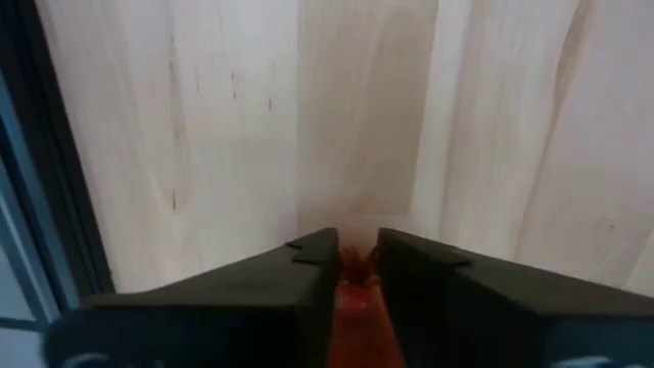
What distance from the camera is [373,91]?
11.4cm

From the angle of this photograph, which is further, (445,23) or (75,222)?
(75,222)

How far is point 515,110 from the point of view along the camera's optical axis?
11.1 cm

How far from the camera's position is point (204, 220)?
0.14 meters

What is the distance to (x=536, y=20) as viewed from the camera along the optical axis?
3.98 inches

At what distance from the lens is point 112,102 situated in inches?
4.90

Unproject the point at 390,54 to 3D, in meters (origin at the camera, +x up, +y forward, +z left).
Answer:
(0.044, 0.109, -0.020)

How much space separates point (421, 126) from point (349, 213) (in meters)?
0.04

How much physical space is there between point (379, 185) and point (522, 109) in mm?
55

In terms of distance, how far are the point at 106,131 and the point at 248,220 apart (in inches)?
2.57

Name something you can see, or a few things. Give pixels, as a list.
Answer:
- red strip (357,297)
- red apple (355,275)

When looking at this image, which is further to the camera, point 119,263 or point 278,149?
point 119,263

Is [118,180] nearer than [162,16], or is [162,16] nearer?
[162,16]

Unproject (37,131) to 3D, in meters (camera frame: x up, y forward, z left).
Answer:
(0.021, 0.121, 0.108)

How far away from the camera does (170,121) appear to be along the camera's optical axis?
0.412 feet

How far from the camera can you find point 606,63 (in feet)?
0.34

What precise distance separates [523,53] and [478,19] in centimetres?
1.8

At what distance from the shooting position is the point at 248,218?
0.14 metres
